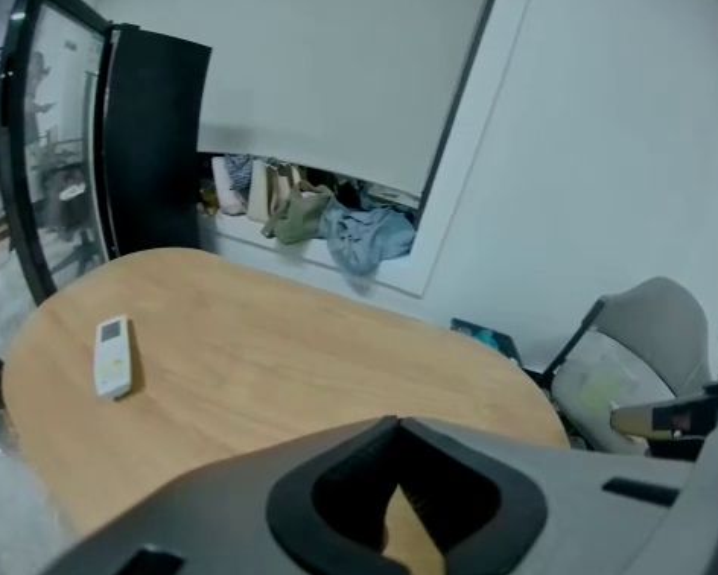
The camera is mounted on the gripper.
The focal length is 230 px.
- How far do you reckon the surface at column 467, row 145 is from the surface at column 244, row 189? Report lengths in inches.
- 33.8 in.
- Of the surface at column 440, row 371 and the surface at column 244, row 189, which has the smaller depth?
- The surface at column 440, row 371.
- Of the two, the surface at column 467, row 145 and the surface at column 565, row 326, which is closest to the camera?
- The surface at column 467, row 145.
